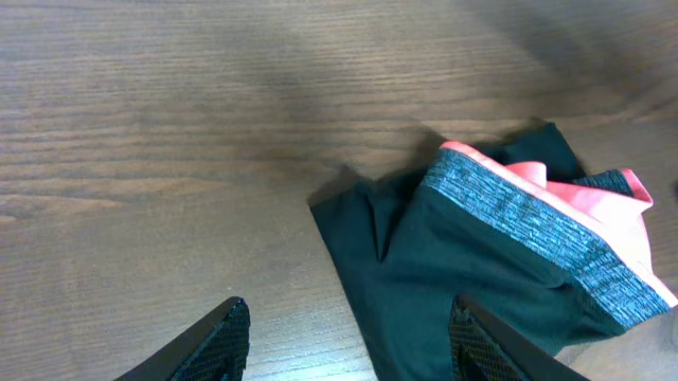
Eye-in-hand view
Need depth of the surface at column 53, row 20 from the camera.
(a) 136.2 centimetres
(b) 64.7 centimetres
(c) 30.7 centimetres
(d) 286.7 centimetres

c

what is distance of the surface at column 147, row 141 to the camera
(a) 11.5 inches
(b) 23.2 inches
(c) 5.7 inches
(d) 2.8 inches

a

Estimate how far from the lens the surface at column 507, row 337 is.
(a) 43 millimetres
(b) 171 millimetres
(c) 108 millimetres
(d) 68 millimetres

d

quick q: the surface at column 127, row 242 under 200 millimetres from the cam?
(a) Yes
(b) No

b

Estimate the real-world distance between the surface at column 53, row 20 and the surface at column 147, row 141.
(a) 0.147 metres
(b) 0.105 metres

a

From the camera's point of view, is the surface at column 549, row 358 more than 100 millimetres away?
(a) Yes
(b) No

b

